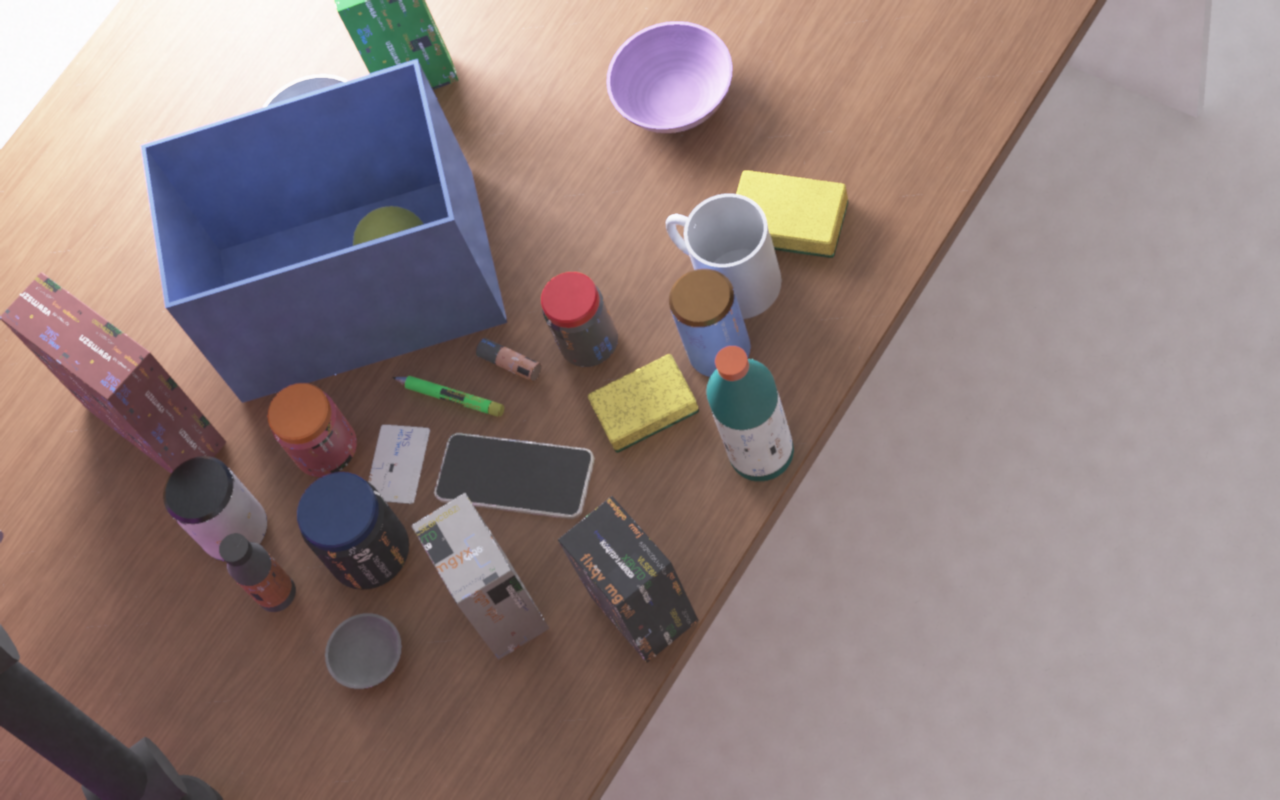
### At what distance from the camera does the bottle at [257, 573] appear? No need to be exact. Write numbers in words.
two hundred seventeen centimetres

### Distance of the bottle at [257, 573] relative to the bowl at [363, 651]? No need to be exact. Write numbers in words.
thirteen centimetres

### distance camera the bowl at [363, 651]
No need to be exact. Write numbers in words.
two hundred twenty-one centimetres

### Guess how far the box at [629, 578] is from the lens. No need to be exact. Write numbers in words.
two hundred two centimetres

### Let me check the distance from the box at [629, 578] to the point at [640, 267]. No need to be exact. Write numbers in words.
forty-five centimetres

### More than 520 centimetres between the camera and the point at [437, 305]?
no

### Please give distance of the point at [710, 267] from the point at [762, 53]. No need to be exact. Write numbers in words.
thirty-five centimetres

### camera to the point at [602, 300] distance pls
No need to be exact. Write numbers in words.
two hundred twenty-four centimetres

